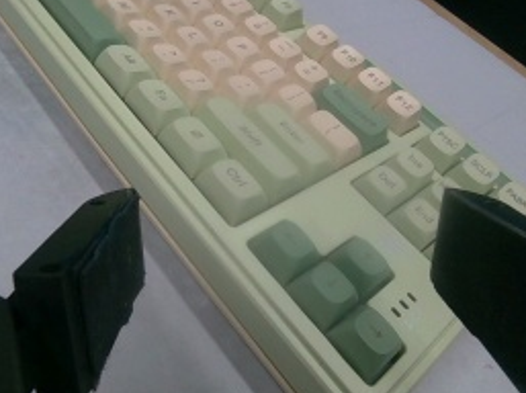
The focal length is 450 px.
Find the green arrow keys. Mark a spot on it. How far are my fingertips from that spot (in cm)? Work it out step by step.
Where the fingertips would meet: at (288, 230), depth ≈ 11.2 cm
Green arrow keys: at (332, 287), depth ≈ 13.8 cm
Ahead = object depth - fingertip depth = 13.8 - 11.2 = 2.6 cm
Right of the fingertips ≈ 1.6 cm
Down from the fingertips ≈ 1.9 cm
Total distance = √(ahead² + right² + down²) = √(2.6² + 1.6² + 1.9²) = 3.6 cm
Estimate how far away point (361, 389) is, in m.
0.127
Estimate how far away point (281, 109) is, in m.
0.187
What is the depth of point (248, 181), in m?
0.156
